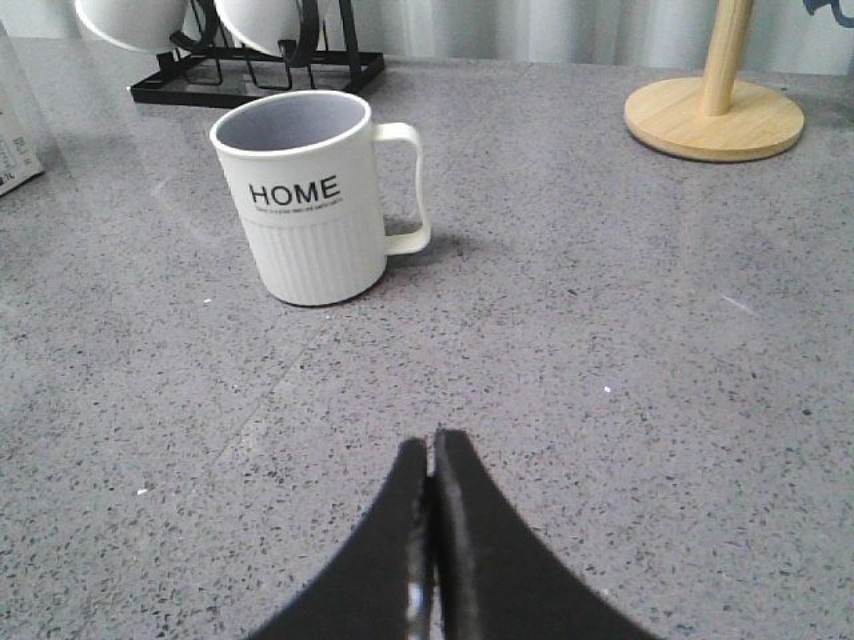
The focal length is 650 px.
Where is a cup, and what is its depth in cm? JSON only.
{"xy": [295, 152], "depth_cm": 29.3}
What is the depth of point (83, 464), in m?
0.288
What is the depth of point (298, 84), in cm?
64.2
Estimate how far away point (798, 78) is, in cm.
54.8
